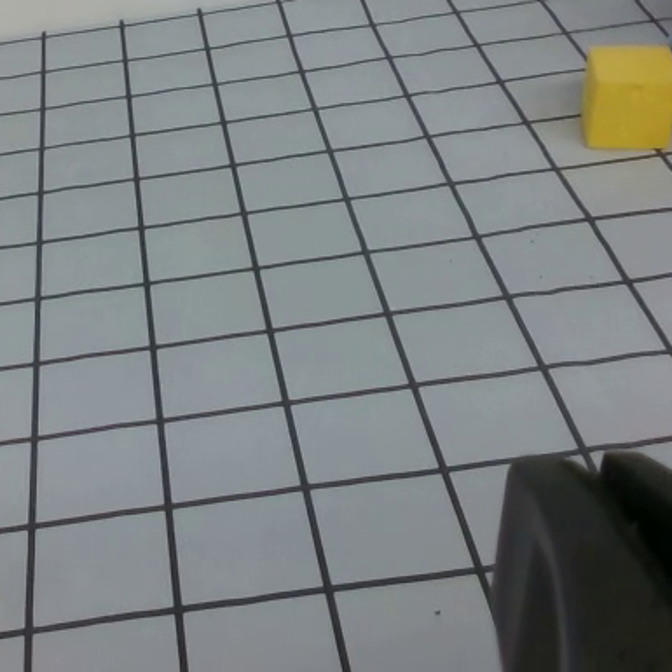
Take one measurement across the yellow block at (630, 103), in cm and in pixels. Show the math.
True size ≈ 4.8 cm
Edge pixels: (630, 47), (630, 147)
Size in pixels = 147 - 47 = 100 px
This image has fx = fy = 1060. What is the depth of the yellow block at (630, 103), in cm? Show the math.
Distance from the camera = focal length × true size / size in pixels = 1060 × 4.8 / 100 = 50.9 cm
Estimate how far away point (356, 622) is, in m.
0.34
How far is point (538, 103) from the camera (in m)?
0.57
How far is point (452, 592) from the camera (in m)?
0.35
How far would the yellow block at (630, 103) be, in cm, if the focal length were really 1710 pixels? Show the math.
Distance from the camera = focal length × true size / size in pixels = 1710 × 4.8 / 100 = 82.1 cm
